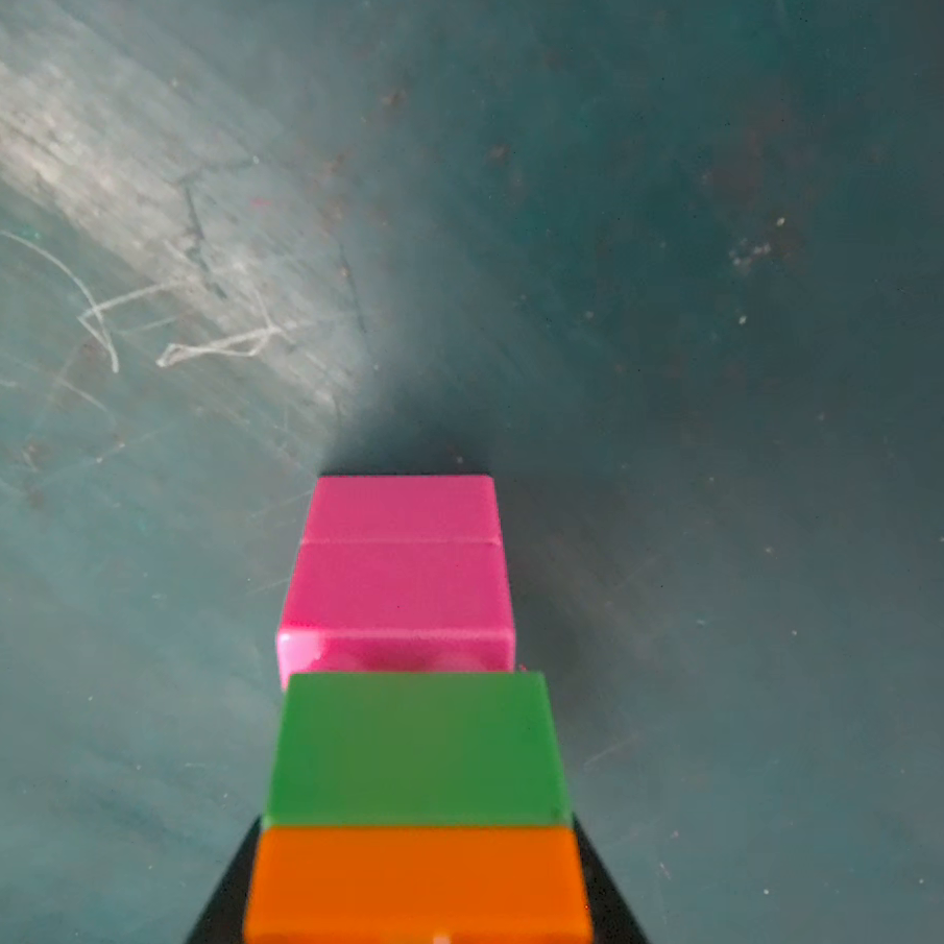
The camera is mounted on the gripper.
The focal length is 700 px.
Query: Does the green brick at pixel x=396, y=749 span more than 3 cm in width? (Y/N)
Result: N
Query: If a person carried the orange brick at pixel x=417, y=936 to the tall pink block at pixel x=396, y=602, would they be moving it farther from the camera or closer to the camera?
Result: Farther
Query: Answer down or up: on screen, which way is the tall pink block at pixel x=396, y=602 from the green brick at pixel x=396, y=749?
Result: Up
